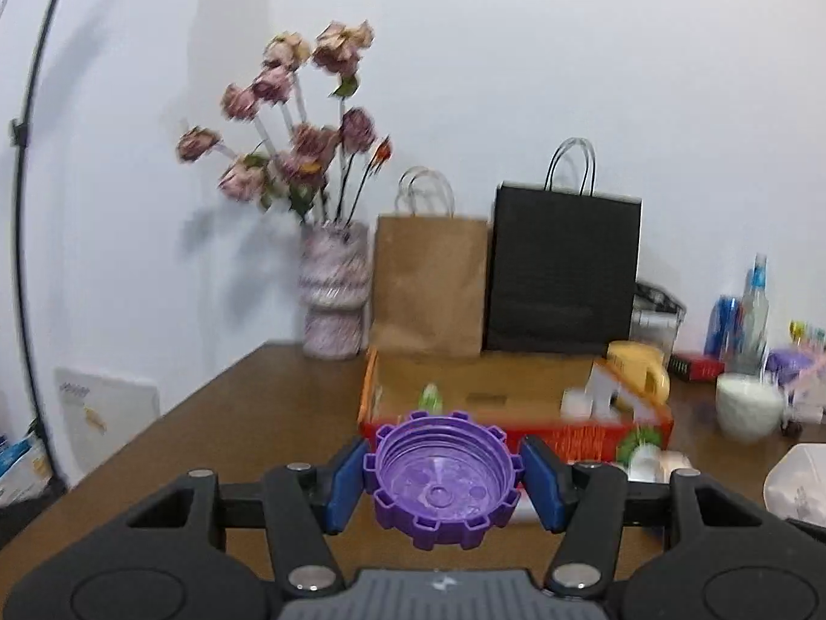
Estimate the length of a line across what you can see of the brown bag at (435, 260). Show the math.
Real size ≈ 20.6 cm
Opposite edges: (374, 257), (486, 264)
Size in the image = √((486 − 374)² + (264 − 257)²) = 112 px
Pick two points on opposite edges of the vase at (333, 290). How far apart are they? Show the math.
Real size ≈ 12.2 cm
Opposite edges: (300, 290), (369, 290)
Size in the image = 369 − 300 = 69 px
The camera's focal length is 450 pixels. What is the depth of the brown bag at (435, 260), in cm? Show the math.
Distance from the camera = focal length × real size / size in the image = 450 × 20.6 / 112 = 82.8 cm
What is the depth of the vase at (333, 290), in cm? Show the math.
Distance from the camera = focal length × real size / size in the image = 450 × 12.2 / 69 = 79.6 cm
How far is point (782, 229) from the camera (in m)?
0.800
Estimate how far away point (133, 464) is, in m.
0.382
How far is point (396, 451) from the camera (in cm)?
14.5
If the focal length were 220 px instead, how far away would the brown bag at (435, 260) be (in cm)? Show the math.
Distance from the camera = focal length × real size / size in the image = 220 × 20.6 / 112 = 40.5 cm
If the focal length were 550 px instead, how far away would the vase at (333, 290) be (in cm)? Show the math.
Distance from the camera = focal length × real size / size in the image = 550 × 12.2 / 69 = 97.2 cm
